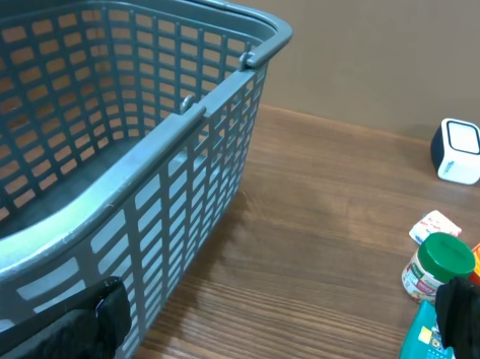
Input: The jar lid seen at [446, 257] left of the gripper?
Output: No.
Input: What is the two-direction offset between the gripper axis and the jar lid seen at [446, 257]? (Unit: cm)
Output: 20.1 centimetres right and 20.2 centimetres down.
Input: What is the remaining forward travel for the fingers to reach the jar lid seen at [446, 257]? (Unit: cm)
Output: ~25.9 centimetres.
